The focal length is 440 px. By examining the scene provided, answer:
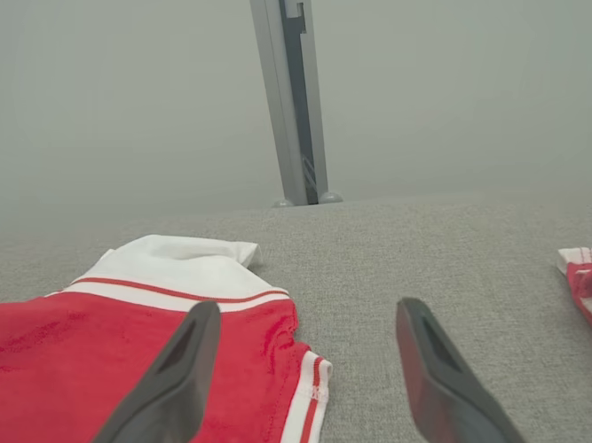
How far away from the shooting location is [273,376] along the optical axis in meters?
0.198

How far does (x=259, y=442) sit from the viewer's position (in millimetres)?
172

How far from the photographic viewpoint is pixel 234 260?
282mm

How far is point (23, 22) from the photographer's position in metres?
0.608

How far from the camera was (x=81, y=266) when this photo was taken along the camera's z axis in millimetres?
336

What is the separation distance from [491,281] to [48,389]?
0.818 ft

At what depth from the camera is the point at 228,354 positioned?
8.47 inches

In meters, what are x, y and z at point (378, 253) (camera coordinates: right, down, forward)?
(0.057, 0.023, 0.299)

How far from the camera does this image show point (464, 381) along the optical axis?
0.253 feet

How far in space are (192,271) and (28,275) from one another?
155mm

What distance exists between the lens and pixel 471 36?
1.929 feet

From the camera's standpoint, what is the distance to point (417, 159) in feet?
2.203

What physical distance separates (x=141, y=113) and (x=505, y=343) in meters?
0.594

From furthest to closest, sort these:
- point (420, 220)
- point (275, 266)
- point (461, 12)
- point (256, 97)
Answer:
point (256, 97)
point (461, 12)
point (420, 220)
point (275, 266)

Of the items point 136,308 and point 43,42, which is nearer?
point 136,308

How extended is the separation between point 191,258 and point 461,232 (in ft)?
0.629

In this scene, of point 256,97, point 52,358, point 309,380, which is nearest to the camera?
point 309,380

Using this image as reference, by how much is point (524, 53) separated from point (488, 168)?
0.522 ft

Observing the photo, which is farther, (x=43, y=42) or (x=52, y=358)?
(x=43, y=42)

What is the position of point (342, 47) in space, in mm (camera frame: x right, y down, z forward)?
(61, -230, 611)

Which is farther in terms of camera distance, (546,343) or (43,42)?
(43,42)

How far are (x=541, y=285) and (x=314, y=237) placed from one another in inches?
6.24

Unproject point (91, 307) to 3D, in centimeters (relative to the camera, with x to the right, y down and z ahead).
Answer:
(-11.6, 4.9, 24.5)
